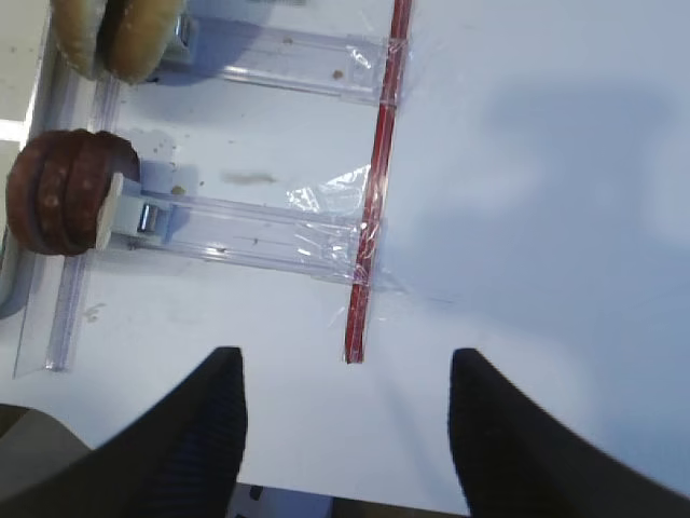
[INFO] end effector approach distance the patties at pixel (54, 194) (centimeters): 14.2
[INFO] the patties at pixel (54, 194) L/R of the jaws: left
